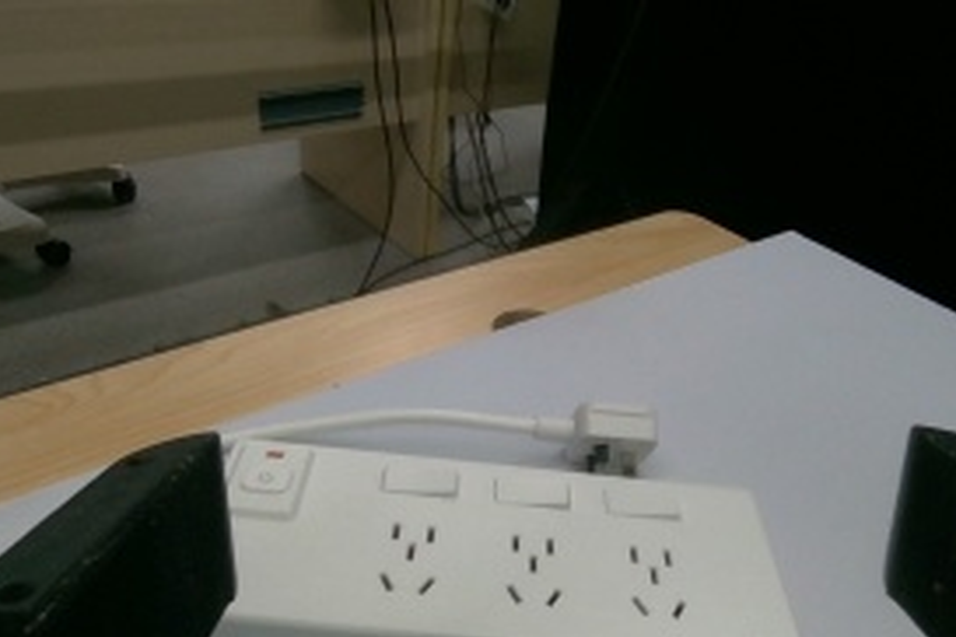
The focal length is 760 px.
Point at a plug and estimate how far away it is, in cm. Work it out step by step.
Pixel: (614, 442)
Endpoints: (572, 439), (656, 439)
Size in the image = 656 - 572 = 84 px
Physical size: about 3.6 cm
Depth = focal length * physical size / size in the image = 760 * 3.6 / 84 = 32.6 cm
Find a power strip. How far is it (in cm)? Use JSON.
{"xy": [435, 568], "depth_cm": 26.7}
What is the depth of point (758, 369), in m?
0.431
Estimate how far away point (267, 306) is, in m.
1.604
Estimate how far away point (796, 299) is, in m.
0.498
